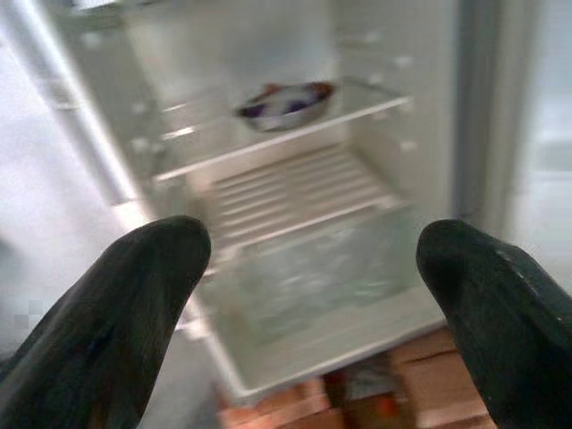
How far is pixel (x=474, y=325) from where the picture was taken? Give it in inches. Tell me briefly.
From the viewpoint of this photo, pixel (x=474, y=325) is 3.1 in away.
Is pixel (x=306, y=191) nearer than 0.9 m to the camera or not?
yep
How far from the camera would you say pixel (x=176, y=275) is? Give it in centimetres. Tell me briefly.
The depth of pixel (x=176, y=275) is 8.5 cm.
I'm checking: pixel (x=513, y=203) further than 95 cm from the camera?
nope
